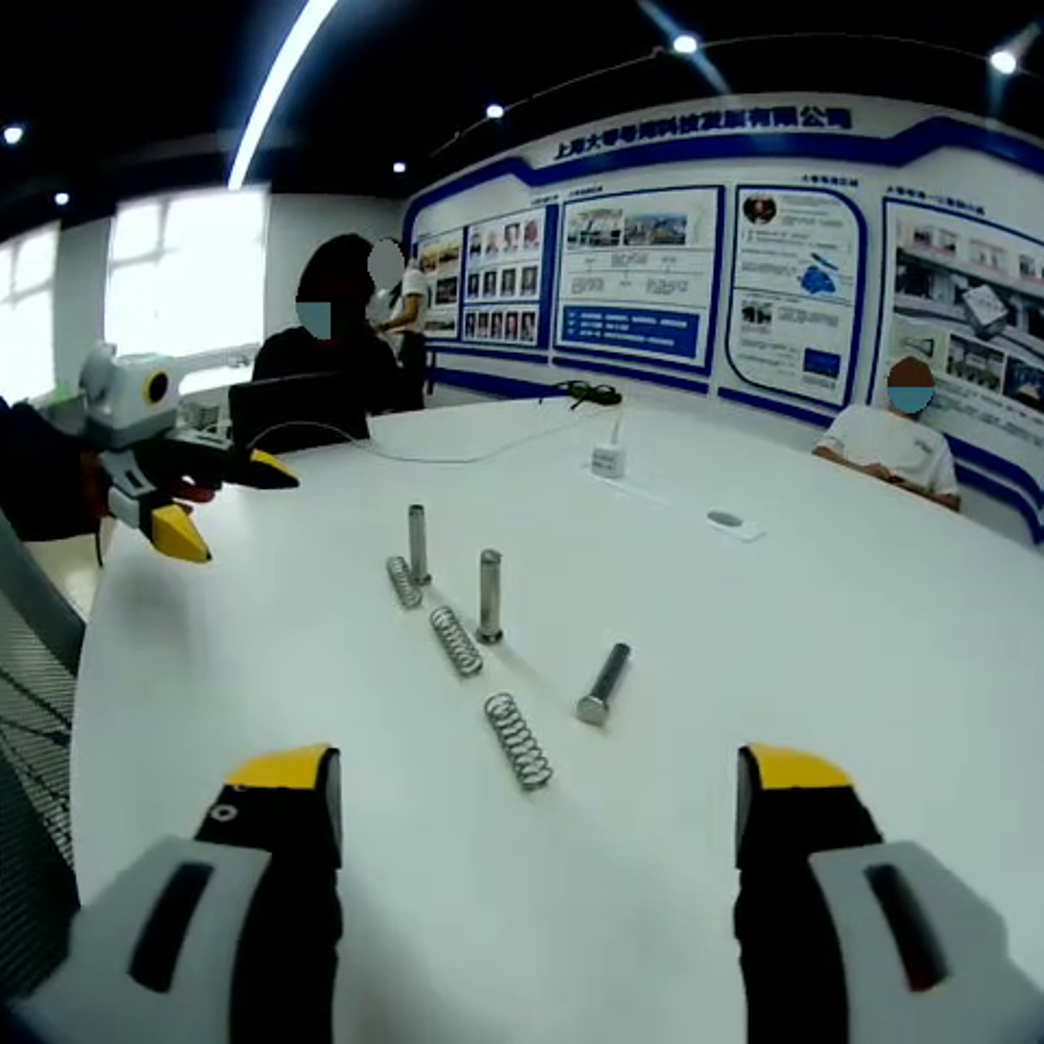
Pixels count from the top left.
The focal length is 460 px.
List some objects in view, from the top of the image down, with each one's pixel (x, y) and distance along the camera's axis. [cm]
- black cable: [581, 392]; 113.5 cm
- white power adapter: [607, 460]; 55.8 cm
- silver metal pin: [490, 560]; 24.9 cm
- silver metal pin: [418, 568]; 32.2 cm
- metal spring: [399, 573]; 32.1 cm
- metal spring: [455, 640]; 26.2 cm
- silver metal pin: [592, 707]; 21.0 cm
- metal spring: [520, 747]; 19.5 cm

